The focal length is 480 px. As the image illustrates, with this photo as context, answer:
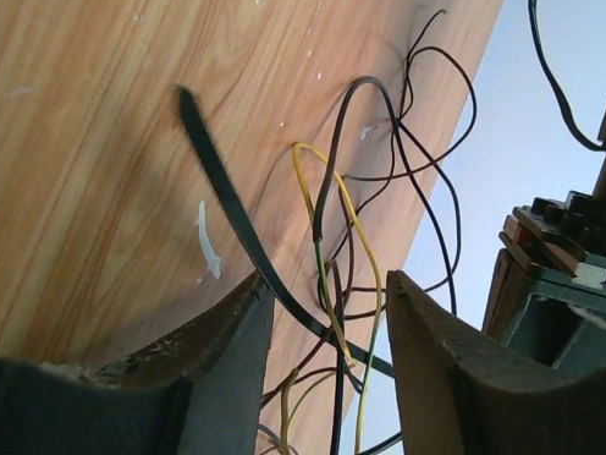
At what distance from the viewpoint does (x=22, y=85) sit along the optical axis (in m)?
0.07

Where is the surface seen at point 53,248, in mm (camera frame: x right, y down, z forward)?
(-44, 4, 87)

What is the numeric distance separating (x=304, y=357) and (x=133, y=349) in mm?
193

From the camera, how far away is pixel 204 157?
120 millimetres

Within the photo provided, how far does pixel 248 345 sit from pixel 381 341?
63.9 cm

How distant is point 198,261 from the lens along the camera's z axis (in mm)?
136

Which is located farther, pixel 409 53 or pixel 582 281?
pixel 409 53

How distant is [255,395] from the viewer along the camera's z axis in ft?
0.37

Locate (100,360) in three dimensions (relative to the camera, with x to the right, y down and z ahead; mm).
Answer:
(-46, 30, 112)

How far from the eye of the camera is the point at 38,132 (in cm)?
7.6

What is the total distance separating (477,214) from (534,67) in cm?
25.1

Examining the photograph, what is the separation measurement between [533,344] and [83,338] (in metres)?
0.15

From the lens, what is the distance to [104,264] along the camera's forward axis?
101 mm

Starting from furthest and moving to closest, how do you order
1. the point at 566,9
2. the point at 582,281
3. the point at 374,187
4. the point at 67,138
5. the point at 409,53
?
the point at 566,9, the point at 374,187, the point at 409,53, the point at 582,281, the point at 67,138

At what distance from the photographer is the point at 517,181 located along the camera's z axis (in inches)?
27.57

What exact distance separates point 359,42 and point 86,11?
138 millimetres

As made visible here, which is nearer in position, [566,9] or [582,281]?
[582,281]

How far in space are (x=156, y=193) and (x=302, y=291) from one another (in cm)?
14.6

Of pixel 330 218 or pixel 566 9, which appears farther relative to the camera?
pixel 566 9

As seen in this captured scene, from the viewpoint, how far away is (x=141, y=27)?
0.284 feet

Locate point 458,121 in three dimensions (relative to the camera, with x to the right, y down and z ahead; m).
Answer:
(0.238, -0.162, 0.709)

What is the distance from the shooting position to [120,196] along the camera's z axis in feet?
0.32

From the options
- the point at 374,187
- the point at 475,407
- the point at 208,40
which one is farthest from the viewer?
the point at 374,187
